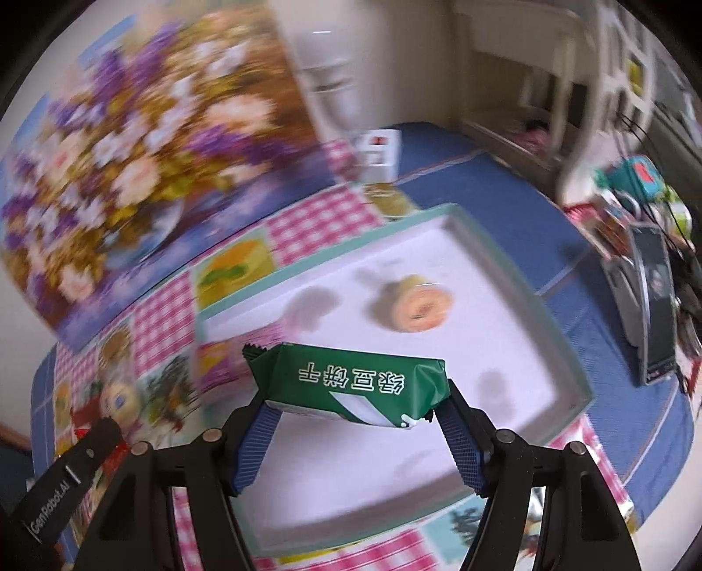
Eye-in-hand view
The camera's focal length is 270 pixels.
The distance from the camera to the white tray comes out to 16.5 centimetres.
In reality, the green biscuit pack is 2.5 centimetres wide.
